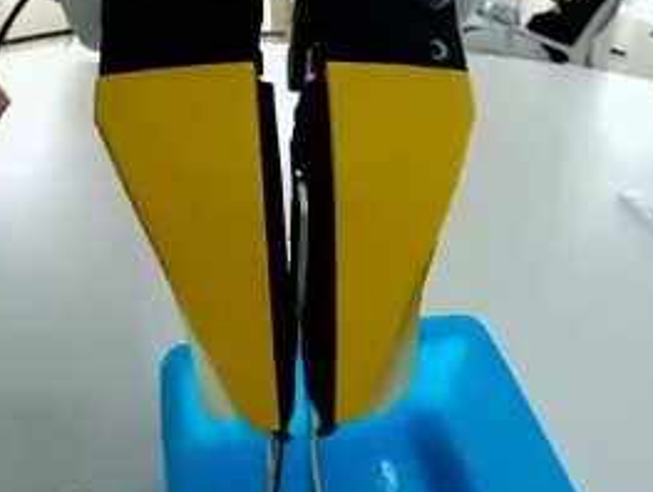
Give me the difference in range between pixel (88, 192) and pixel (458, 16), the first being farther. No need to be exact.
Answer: about 292 mm
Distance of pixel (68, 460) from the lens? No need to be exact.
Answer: about 186 mm
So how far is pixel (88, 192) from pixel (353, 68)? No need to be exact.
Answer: about 349 mm
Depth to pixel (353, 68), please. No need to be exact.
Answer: about 66 mm
